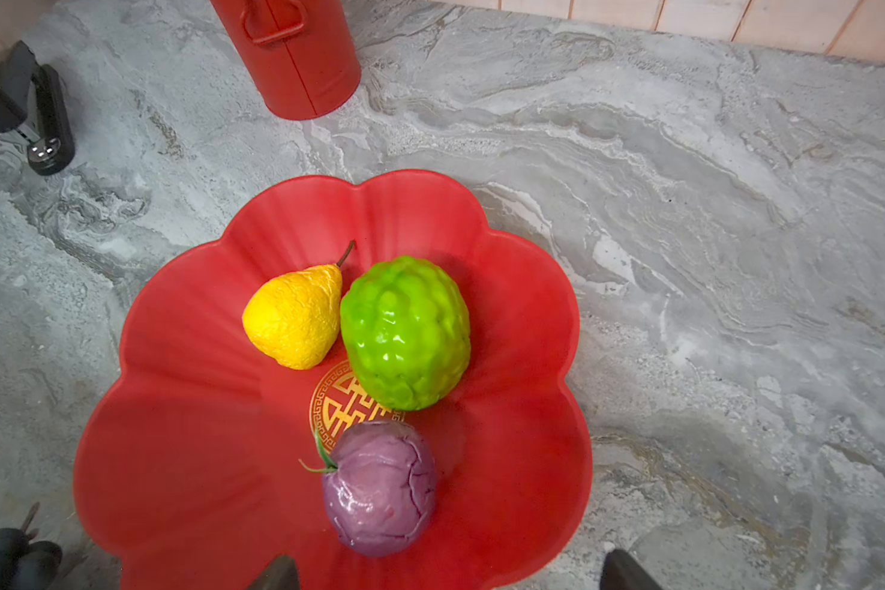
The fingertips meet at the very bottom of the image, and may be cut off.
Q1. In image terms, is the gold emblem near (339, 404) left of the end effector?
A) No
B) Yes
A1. B)

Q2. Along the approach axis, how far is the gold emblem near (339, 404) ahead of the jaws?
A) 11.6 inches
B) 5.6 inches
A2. B)

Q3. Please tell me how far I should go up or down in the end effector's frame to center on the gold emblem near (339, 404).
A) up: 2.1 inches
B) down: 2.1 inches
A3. B)

